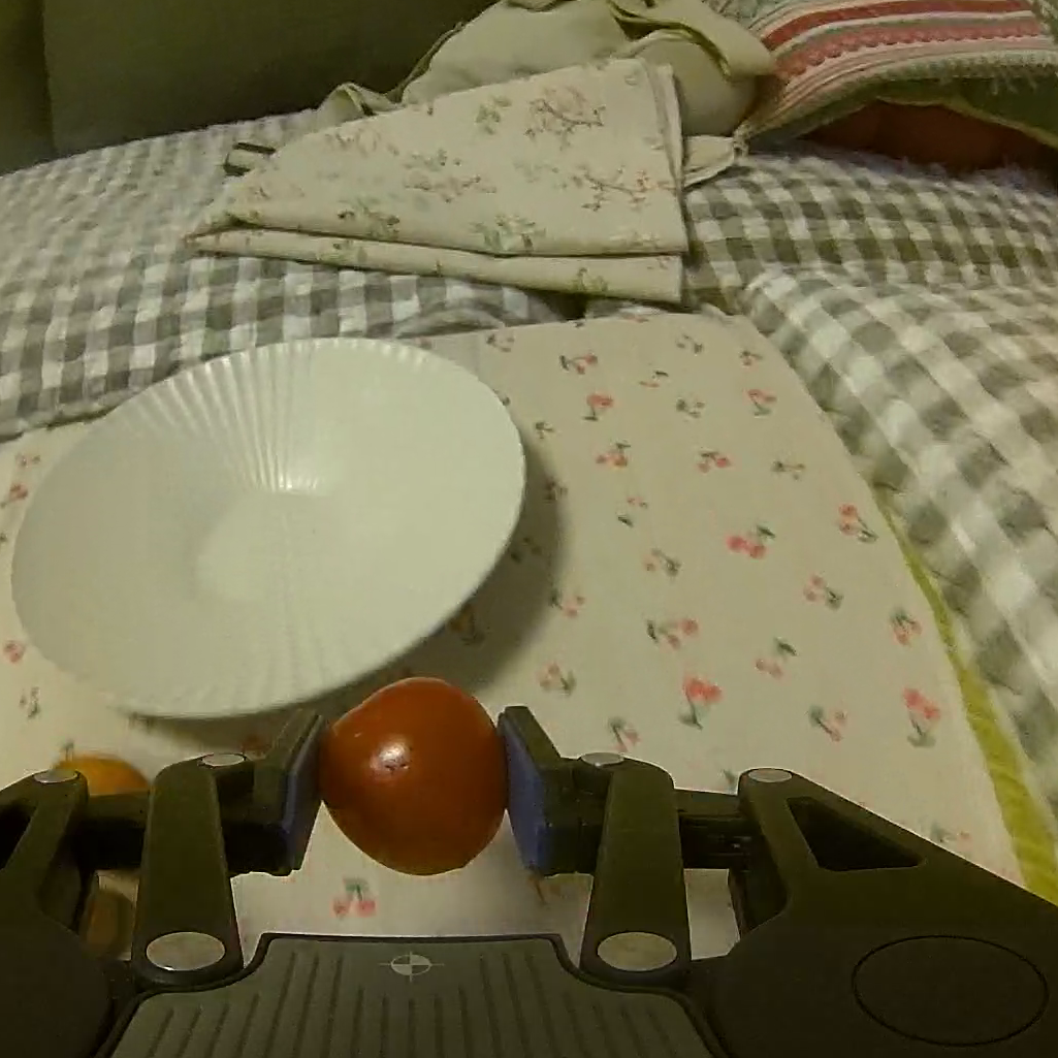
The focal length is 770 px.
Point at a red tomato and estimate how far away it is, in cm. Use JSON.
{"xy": [413, 773], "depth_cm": 11.9}
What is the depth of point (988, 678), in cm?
21.0
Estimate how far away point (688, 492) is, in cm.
29.9
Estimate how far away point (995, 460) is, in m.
0.23
